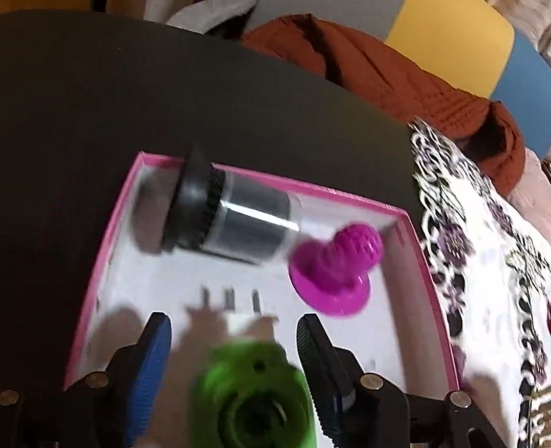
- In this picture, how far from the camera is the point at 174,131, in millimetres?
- roughly 229 millimetres
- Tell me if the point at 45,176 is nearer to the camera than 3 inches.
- no
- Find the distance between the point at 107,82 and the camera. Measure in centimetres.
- roughly 24.3 centimetres
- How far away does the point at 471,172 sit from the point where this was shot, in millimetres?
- roughly 417 millimetres
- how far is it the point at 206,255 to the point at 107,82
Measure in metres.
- roughly 0.205 metres
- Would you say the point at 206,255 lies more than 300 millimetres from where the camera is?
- no
